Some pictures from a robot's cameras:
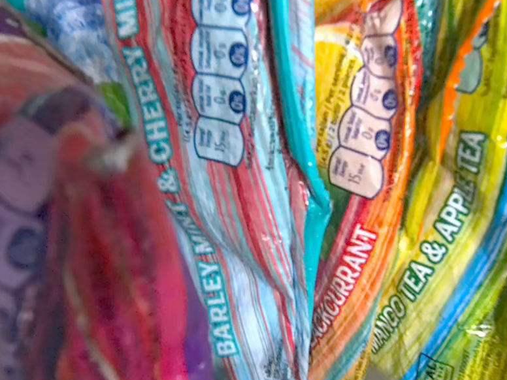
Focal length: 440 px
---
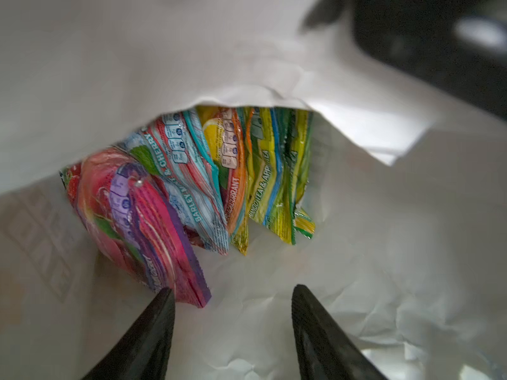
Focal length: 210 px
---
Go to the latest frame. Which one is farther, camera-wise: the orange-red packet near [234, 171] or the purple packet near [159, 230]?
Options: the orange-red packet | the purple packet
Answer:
the orange-red packet
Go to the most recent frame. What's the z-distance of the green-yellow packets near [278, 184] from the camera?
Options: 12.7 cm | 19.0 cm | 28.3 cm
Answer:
19.0 cm
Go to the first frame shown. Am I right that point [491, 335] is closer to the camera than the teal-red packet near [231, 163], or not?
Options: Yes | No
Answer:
No
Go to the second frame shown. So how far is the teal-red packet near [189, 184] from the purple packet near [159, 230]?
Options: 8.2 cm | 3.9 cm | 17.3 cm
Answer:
3.9 cm
